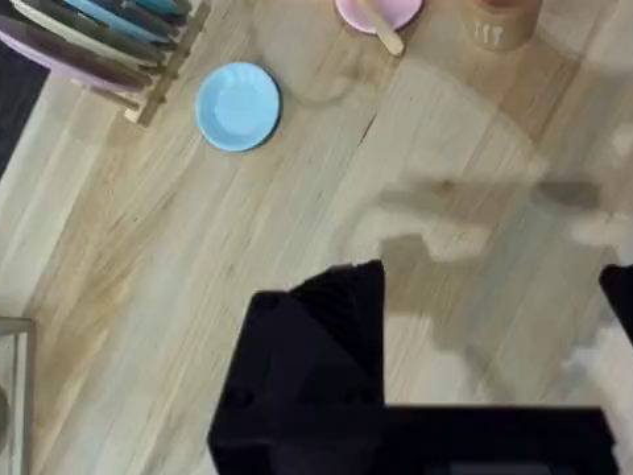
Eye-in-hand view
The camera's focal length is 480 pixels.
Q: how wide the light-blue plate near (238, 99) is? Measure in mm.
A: 79 mm
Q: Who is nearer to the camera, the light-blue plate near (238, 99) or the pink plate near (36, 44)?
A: the pink plate
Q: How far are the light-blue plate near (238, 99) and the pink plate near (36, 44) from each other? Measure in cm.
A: 14.7 cm
